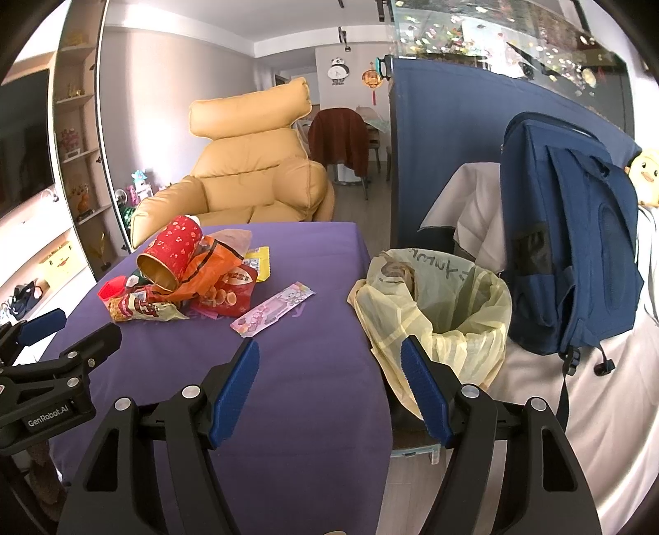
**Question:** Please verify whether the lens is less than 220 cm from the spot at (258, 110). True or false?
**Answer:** True

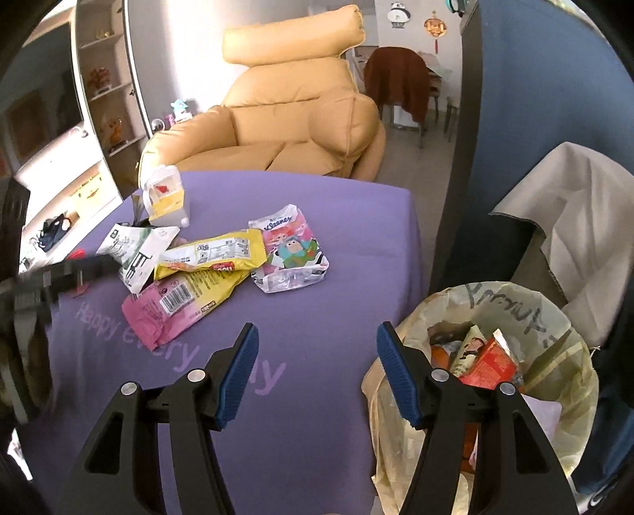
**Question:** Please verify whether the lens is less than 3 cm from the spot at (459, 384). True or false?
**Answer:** False

